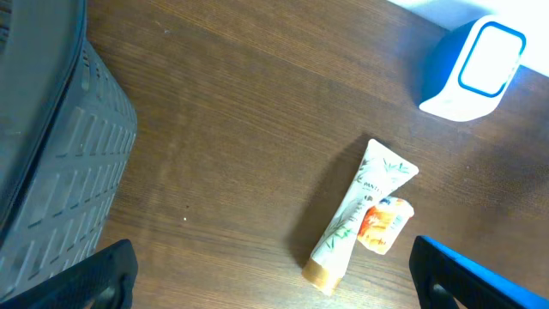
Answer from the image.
Q1. up or down, end-effector frame, gripper line to the tan cap, how far
Report lengths in inches. Digits only. Positive means down.
A1. +8.9

Q2. Left or right: which way must the jaws travel to line up with the grey basket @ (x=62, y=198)?
A2. left

Q3. How far to the left or right of where the gripper is pointing is the tan cap (inches)? Digits only. Use signs: + is right.
A3. +2.5

Q4. Robot, how far forward along the approach axis is the grey basket from your fingertips (inches)? Digits only.
A4. 2.5

